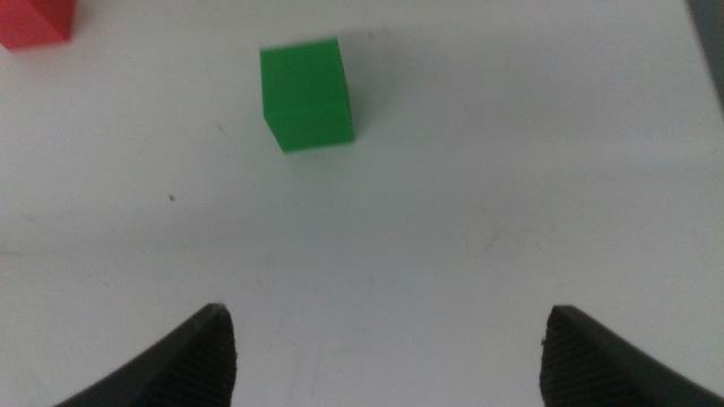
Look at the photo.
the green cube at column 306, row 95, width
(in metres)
Something like 0.053m.
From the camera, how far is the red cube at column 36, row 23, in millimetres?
About 385mm.
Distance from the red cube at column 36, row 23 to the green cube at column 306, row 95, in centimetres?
It's about 23.0cm.
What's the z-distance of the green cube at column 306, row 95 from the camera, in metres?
0.319m, roughly.
